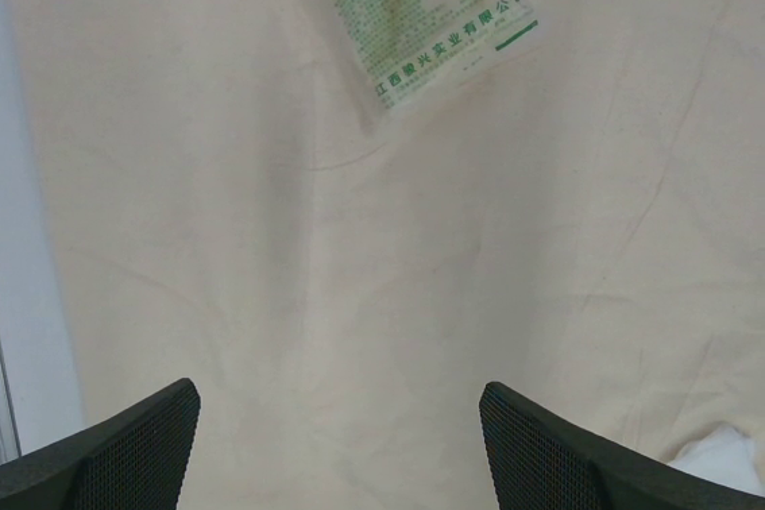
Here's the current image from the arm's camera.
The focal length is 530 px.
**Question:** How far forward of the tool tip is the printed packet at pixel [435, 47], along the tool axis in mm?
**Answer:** 162

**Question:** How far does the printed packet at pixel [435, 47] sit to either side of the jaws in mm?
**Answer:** right by 42

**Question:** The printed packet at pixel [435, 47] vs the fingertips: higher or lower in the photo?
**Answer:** higher

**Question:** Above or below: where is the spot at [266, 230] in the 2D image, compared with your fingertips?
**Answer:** above

